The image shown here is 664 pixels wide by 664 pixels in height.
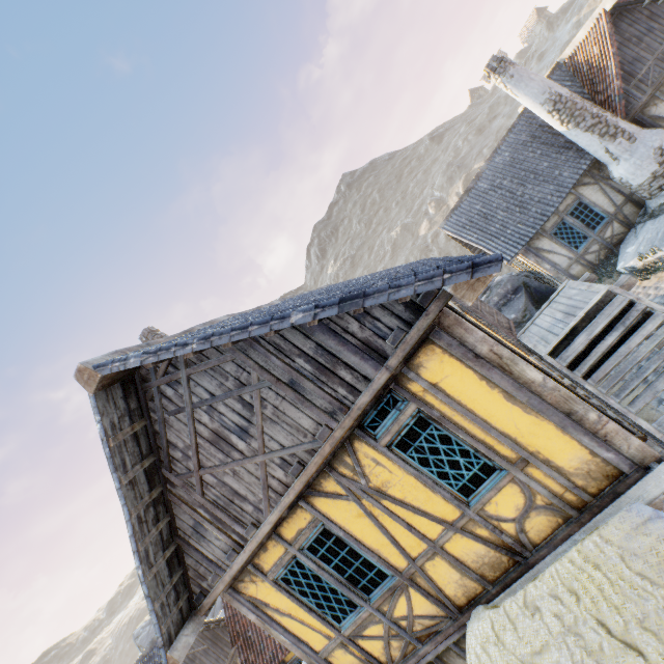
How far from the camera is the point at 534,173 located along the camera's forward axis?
527 inches

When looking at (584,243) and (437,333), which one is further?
(584,243)

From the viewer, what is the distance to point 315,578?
5035mm

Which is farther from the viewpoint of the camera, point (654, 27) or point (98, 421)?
point (654, 27)

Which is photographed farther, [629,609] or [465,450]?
[465,450]

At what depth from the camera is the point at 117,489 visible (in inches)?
168

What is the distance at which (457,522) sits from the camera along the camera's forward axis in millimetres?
4316

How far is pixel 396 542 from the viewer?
4.58 meters

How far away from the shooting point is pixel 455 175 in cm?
6209

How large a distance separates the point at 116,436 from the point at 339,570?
3.66 meters

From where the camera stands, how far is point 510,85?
11633 mm

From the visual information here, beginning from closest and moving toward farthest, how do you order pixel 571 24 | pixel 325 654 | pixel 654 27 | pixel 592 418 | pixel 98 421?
pixel 592 418, pixel 98 421, pixel 325 654, pixel 654 27, pixel 571 24

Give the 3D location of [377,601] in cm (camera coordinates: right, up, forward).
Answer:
(66, -393, 485)

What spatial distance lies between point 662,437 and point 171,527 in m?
7.58

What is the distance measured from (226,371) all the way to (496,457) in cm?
351

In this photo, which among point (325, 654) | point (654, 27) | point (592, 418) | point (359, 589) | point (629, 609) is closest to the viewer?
point (629, 609)

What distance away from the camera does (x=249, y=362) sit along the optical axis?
4.17 m

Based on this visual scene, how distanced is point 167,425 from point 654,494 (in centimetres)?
581

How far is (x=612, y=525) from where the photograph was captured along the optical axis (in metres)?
3.51

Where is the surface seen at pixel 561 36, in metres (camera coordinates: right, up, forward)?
(37.42, 48.06, 54.06)

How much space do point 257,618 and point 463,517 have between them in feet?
12.9

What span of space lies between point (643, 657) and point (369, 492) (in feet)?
8.99

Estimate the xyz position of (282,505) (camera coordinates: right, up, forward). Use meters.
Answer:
(-0.67, -2.36, 4.51)
